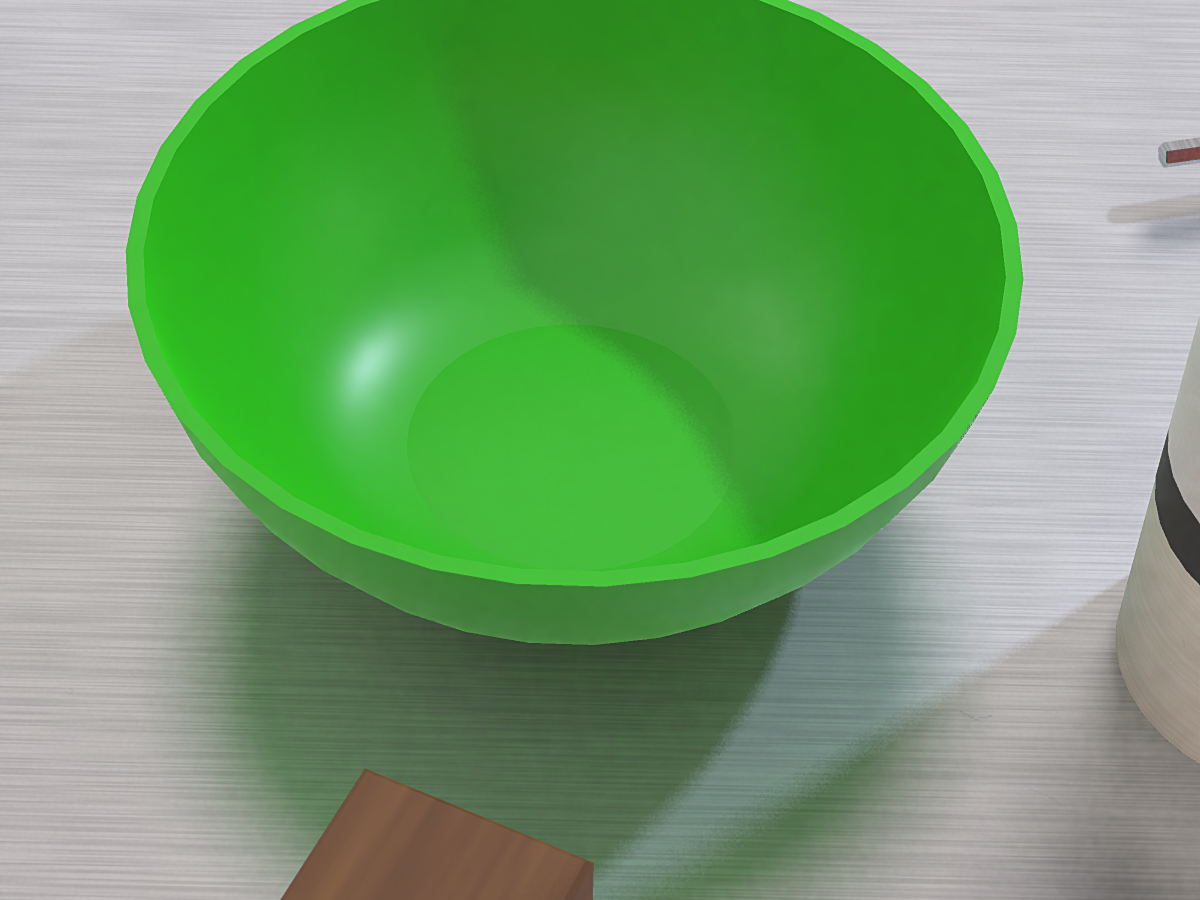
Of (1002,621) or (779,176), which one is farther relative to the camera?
(779,176)

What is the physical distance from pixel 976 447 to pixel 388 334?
11.5 centimetres

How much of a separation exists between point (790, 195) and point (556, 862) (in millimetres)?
172

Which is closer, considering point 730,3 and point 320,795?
point 320,795

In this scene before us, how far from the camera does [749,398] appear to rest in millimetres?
499

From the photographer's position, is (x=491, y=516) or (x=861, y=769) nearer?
(x=861, y=769)

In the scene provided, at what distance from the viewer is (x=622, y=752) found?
0.450m

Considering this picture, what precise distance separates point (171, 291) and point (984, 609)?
15.6 centimetres

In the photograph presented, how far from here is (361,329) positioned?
501 millimetres

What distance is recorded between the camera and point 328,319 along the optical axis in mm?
498

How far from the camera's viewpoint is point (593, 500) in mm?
482

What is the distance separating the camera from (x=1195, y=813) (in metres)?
0.444

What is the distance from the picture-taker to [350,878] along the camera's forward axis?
378mm

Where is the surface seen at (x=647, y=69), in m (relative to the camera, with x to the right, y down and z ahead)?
(0.009, -0.074, 0.510)

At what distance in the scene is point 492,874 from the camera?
37.9cm

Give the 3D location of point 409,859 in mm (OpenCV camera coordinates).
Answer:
(-28, 59, 380)

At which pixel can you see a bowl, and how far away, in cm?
(574, 302), 51.5 cm

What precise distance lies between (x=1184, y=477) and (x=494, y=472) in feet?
0.431
